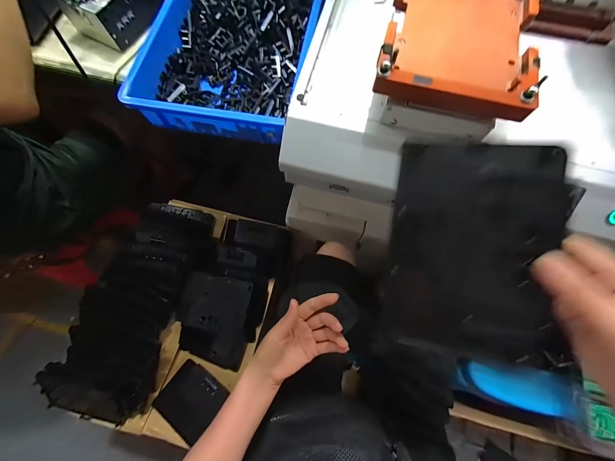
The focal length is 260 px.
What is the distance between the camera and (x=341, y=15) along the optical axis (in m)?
0.385

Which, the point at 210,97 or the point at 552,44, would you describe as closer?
the point at 552,44

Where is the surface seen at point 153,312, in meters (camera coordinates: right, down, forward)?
(-0.333, 0.176, 0.571)

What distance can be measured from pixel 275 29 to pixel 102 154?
26.11 inches

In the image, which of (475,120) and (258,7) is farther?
(258,7)

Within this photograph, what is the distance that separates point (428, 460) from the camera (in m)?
0.440

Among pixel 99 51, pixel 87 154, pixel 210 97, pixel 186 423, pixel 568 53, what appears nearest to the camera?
pixel 568 53

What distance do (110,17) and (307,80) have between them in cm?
47.1

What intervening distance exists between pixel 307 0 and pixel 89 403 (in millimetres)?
974

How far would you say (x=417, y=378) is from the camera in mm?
470

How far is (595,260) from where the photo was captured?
20.6 centimetres

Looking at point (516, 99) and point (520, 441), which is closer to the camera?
point (516, 99)

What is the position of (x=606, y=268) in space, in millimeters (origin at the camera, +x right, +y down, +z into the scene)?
(229, 29, 203)

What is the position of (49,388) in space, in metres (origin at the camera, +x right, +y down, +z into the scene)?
(-0.578, 0.355, 0.594)

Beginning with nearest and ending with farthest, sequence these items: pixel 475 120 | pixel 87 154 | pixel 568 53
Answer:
pixel 475 120 → pixel 568 53 → pixel 87 154

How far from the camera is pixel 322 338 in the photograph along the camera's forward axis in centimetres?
38.3

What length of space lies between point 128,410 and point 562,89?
101.1 cm

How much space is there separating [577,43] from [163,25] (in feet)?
2.167

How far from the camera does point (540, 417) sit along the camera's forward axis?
0.622 meters

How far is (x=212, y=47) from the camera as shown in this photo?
522 mm

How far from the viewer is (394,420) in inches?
18.12

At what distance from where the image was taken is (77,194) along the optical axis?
76.9cm

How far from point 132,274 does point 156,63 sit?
1.566ft
